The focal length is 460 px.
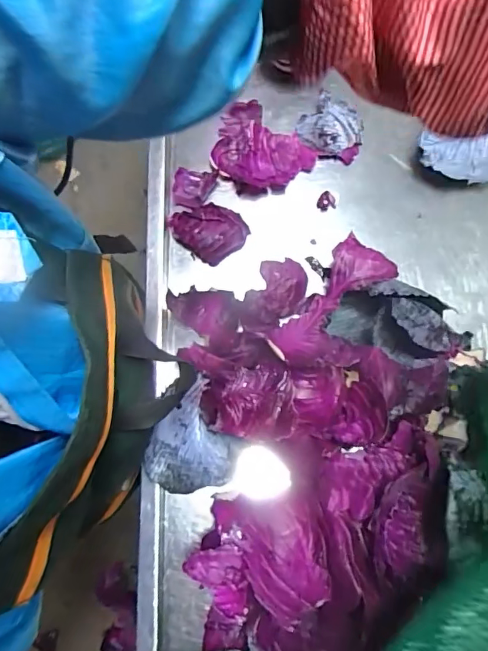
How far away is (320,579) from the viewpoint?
50.8 centimetres

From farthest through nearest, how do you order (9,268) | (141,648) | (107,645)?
(107,645) > (141,648) > (9,268)

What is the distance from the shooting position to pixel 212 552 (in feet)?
1.670

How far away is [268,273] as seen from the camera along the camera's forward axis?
618 mm

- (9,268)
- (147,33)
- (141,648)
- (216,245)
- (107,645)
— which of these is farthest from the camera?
(107,645)

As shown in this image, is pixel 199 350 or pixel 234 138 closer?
pixel 199 350

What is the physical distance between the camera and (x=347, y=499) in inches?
21.17

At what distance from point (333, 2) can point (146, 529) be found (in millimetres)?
510

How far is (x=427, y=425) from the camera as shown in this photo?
57.0 cm

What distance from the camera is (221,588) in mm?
526

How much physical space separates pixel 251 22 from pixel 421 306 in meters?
0.423

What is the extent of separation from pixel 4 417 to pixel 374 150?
0.632 m

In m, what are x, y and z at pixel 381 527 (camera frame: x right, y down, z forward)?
(0.153, 0.224, 0.509)

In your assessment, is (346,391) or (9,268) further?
(346,391)

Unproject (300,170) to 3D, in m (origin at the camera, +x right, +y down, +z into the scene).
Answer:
(0.083, -0.225, 0.670)

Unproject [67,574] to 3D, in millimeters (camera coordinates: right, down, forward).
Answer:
(-432, 608, 1123)

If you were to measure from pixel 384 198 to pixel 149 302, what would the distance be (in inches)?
14.52

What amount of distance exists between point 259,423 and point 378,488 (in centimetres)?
15.5

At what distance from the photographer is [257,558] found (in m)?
0.515

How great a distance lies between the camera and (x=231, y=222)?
2.094ft

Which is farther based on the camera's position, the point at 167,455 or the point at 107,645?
the point at 107,645

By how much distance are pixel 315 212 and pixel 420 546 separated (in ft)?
1.454

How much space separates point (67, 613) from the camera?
111.4 centimetres
